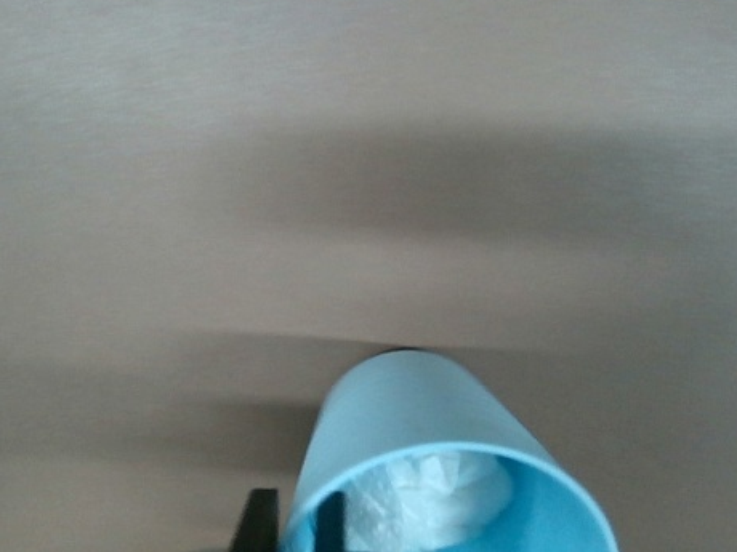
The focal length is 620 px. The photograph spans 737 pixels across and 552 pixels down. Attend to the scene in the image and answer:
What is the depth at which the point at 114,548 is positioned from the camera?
220 millimetres

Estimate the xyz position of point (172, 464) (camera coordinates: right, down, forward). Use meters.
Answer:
(-0.069, 0.067, 0.212)

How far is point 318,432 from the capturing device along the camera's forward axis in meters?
0.17

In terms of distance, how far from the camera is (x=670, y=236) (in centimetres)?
19.8

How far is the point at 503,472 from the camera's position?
0.18 metres

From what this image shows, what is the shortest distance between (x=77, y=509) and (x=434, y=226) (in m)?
0.16

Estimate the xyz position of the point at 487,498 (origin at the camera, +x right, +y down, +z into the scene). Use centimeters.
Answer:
(3.5, 6.5, 18.0)

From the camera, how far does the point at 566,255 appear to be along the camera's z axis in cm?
19.9

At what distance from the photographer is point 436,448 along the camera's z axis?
0.404ft

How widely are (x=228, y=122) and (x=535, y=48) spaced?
0.301 feet

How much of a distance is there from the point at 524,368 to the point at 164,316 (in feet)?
0.39

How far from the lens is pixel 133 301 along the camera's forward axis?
0.20 meters

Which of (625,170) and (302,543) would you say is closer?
(302,543)

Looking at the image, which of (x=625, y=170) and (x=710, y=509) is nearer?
(x=625, y=170)

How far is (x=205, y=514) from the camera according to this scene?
0.713ft

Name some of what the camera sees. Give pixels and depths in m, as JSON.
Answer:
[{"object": "cup", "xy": [452, 525], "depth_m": 0.180}]

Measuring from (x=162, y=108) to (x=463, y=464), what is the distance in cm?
13.8

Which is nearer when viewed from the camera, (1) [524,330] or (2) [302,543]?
(2) [302,543]
